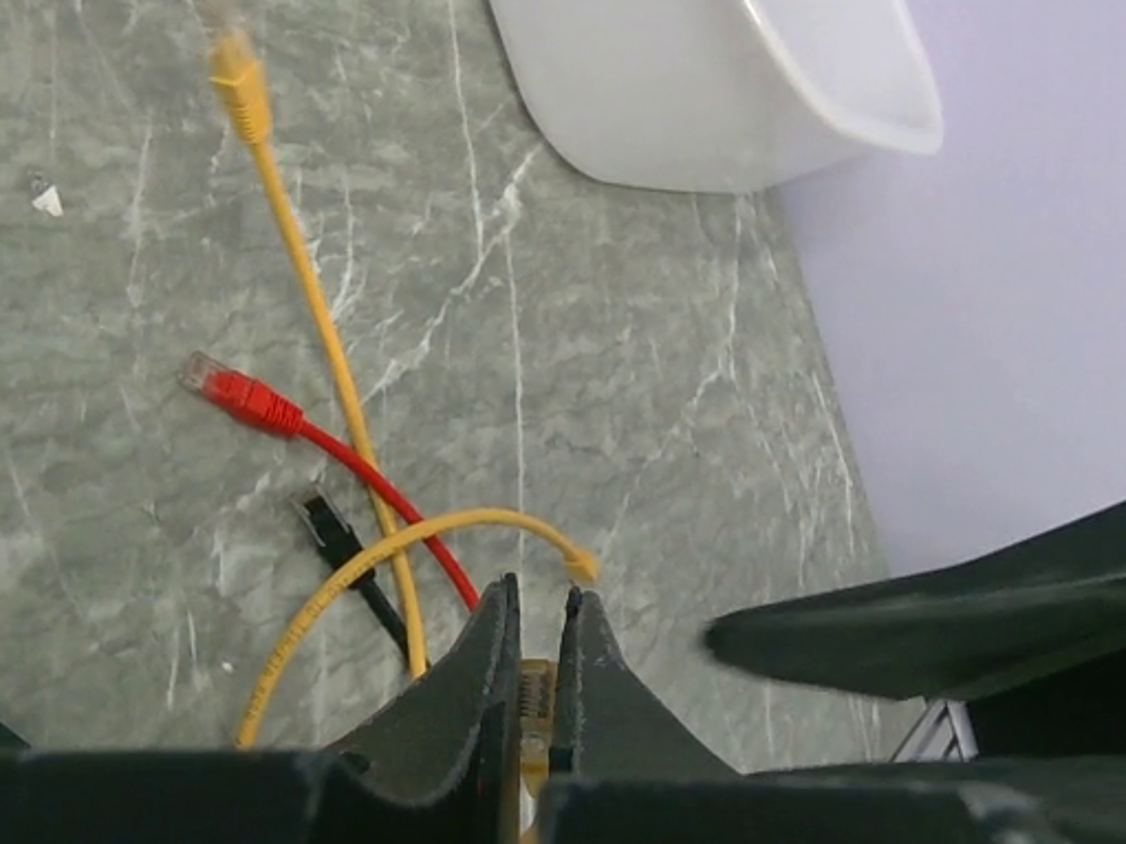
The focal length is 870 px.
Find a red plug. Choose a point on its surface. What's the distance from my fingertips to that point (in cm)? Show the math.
Where the fingertips would meet: at (553, 606), depth ~ 14.9 cm
Red plug: at (230, 388), depth ~ 29.5 cm
Forward = object depth - fingertip depth = 29.5 - 14.9 = 14.6 cm
Right of the fingertips ~ -11.7 cm
Down from the fingertips ~ -5.7 cm
Total distance = sqrt(forward**2 + right**2 + down**2) = sqrt(14.6**2 + (-11.7)**2 + (-5.7)**2) = 19.6 cm
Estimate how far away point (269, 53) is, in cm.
35.1
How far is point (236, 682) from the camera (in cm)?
28.7
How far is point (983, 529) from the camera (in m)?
0.727
